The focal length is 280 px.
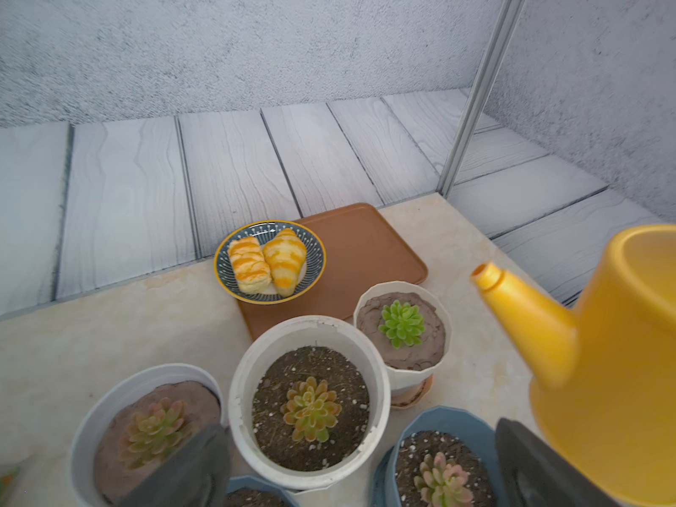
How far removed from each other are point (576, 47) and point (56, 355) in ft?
3.341

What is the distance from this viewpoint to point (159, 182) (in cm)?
48.1

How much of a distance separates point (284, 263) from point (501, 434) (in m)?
0.449

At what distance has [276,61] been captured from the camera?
0.501m

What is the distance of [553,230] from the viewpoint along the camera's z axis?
618mm

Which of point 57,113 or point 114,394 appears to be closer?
point 114,394

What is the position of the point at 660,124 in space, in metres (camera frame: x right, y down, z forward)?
(0.547, -0.206, 0.458)

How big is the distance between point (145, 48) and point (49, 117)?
15.2cm

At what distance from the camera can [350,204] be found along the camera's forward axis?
0.704 metres

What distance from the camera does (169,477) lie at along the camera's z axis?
0.066 metres

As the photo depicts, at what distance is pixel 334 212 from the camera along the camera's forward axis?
2.279ft

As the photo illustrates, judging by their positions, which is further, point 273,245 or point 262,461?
point 273,245

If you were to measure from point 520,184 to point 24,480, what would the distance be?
96.4cm

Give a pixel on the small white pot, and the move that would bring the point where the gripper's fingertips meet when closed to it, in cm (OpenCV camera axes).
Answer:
(410,377), offset (8.4, 8.7, 24.5)

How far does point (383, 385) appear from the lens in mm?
297

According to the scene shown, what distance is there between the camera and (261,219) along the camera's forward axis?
609 mm

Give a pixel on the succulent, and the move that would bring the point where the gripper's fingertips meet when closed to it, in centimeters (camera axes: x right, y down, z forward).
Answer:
(310, 410), offset (-3.4, 10.3, 20.7)

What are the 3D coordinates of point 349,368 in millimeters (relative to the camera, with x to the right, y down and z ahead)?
(15, 133, 342)

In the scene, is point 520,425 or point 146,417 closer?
point 520,425
